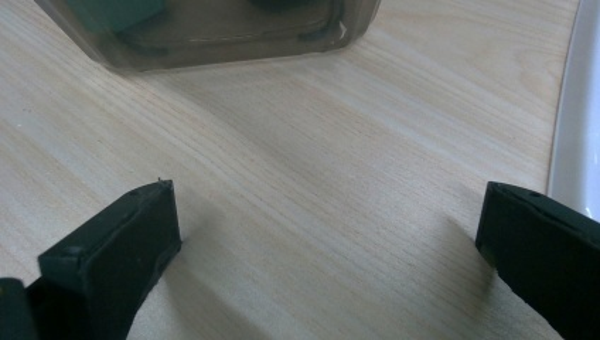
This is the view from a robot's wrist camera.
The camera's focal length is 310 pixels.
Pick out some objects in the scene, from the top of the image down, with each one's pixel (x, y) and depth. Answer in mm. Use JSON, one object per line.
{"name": "gray translucent plastic container", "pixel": [125, 34], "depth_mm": 126}
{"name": "white plastic tray", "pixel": [575, 166], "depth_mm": 107}

